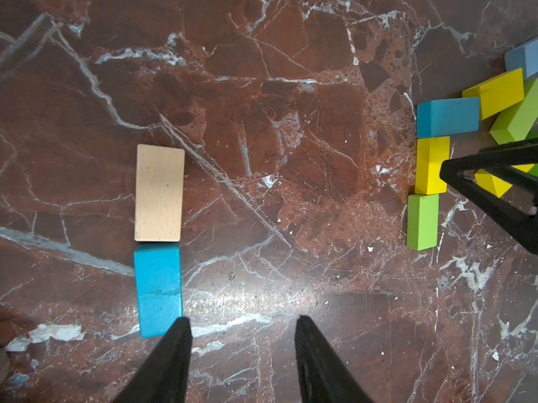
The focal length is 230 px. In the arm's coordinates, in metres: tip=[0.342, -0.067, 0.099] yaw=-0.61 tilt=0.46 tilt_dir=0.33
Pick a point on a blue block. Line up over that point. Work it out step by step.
Blue block: at (158, 277)
Where the gripper would land: (213, 256)
Gap right in the picture ≈ -0.039 m
Gap up in the picture ≈ -0.005 m
Picture right, in the arm's axes = (cos(yaw), sin(yaw)) = (cos(-0.61), sin(-0.61)) = (0.820, -0.573)
Picture up, in the arm's axes = (-sin(yaw), cos(yaw)) = (0.573, 0.820)
Move = gap right × picture right + gap up × picture up = -0.039 × (0.820, -0.573) + (-0.005) × (0.573, 0.820) = (-0.035, 0.018) m
New position = tip + move = (0.342, -0.067) + (-0.035, 0.018) = (0.307, -0.049) m
Length of the move = √((-0.035)² + 0.018²) = 0.039 m
Already lined up (within 0.02 m)? 0.039 ≥ 0.02, so no
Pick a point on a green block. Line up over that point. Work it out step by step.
Green block: at (423, 203)
Where the gripper would land: (213, 256)
Gap right in the picture ≈ 0.198 m
Gap up in the picture ≈ 0.035 m
Picture right, in the arm's axes = (cos(yaw), sin(yaw)) = (cos(-0.61), sin(-0.61)) = (0.820, -0.573)
Picture up, in the arm's axes = (-sin(yaw), cos(yaw)) = (0.573, 0.820)
Move = gap right × picture right + gap up × picture up = 0.198 × (0.820, -0.573) + 0.035 × (0.573, 0.820) = (0.182, -0.085) m
New position = tip + move = (0.342, -0.067) + (0.182, -0.085) = (0.524, -0.152) m
Length of the move = √(0.182² + (-0.085)²) = 0.201 m
Already lined up (within 0.02 m)? 0.201 ≥ 0.02, so no
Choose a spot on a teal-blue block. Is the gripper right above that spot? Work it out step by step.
Teal-blue block: at (445, 116)
Where the gripper would land: (213, 256)
Gap right in the picture ≈ 0.210 m
Gap up in the picture ≈ 0.109 m
Picture right, in the arm's axes = (cos(yaw), sin(yaw)) = (cos(-0.61), sin(-0.61)) = (0.820, -0.573)
Picture up, in the arm's axes = (-sin(yaw), cos(yaw)) = (0.573, 0.820)
Move = gap right × picture right + gap up × picture up = 0.210 × (0.820, -0.573) + 0.109 × (0.573, 0.820) = (0.235, -0.031) m
New position = tip + move = (0.342, -0.067) + (0.235, -0.031) = (0.577, -0.098) m
Length of the move = √(0.235² + (-0.031)²) = 0.237 m
Lined up (within 0.02 m)? 0.237 ≥ 0.02, so no
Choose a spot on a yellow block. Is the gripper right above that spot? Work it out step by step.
Yellow block: at (499, 93)
Where the gripper would land: (213, 256)
Gap right in the picture ≈ 0.278 m
Gap up in the picture ≈ 0.133 m
Picture right, in the arm's axes = (cos(yaw), sin(yaw)) = (cos(-0.61), sin(-0.61)) = (0.820, -0.573)
Picture up, in the arm's axes = (-sin(yaw), cos(yaw)) = (0.573, 0.820)
Move = gap right × picture right + gap up × picture up = 0.278 × (0.820, -0.573) + 0.133 × (0.573, 0.820) = (0.304, -0.050) m
New position = tip + move = (0.342, -0.067) + (0.304, -0.050) = (0.646, -0.117) m
Length of the move = √(0.304² + (-0.050)²) = 0.308 m
Lined up (within 0.02 m)? 0.308 ≥ 0.02, so no
